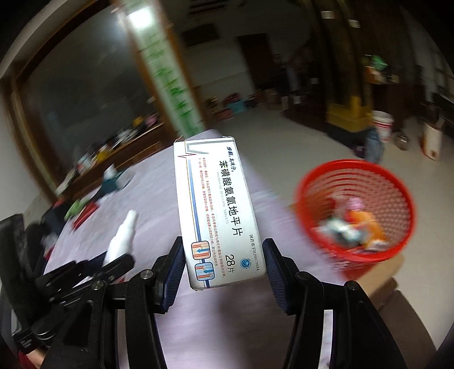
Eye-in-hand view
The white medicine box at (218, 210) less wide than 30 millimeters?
No
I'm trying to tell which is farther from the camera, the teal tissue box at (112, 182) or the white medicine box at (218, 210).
The teal tissue box
